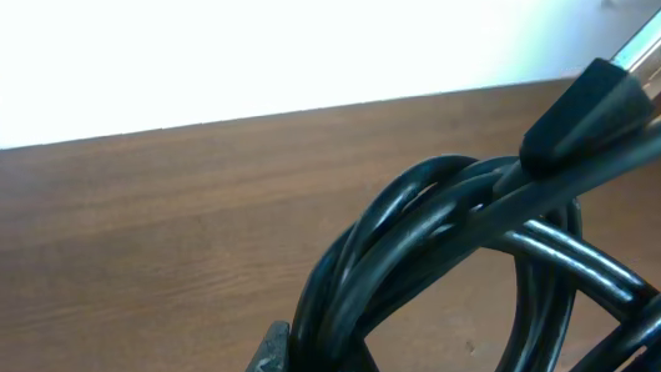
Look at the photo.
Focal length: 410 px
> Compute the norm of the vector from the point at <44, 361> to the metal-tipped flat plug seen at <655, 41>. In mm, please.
Straight line: 458mm.
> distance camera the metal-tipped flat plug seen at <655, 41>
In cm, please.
Looks like 6.7cm.
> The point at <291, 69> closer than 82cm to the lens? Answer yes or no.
Yes
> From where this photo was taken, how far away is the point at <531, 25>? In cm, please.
Its depth is about 60.3cm.
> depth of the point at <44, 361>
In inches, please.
13.8in or so.
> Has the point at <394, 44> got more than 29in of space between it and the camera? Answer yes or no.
No
